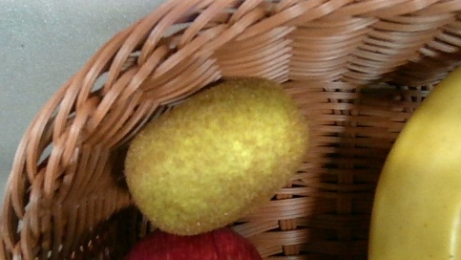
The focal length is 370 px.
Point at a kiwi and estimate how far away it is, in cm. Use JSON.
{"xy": [217, 156], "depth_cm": 11.3}
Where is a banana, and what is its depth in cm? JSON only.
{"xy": [456, 146], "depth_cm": 12.5}
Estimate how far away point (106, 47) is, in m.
0.11
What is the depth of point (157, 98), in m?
0.13
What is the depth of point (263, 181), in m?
0.12
